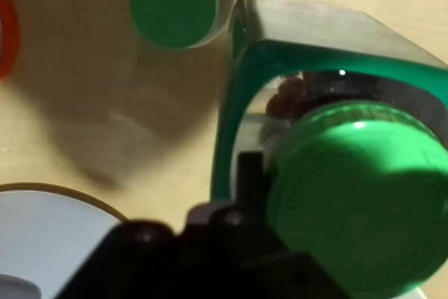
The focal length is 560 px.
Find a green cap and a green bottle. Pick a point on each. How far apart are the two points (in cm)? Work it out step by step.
Green cap: at (366, 188), depth ≈ 14.8 cm
Green bottle: at (350, 107), depth ≈ 15.4 cm
Gap across the image ≈ 2.2 cm
Depth gap = 15.4 - 14.8 = 0.6 cm
Distance = sqrt(gap across the image^2 + depth gap^2) = sqrt(2.2^2 + 0.6^2) = 2.3 cm
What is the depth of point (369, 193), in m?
0.149
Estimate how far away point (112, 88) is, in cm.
56.4
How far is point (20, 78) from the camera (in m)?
0.559
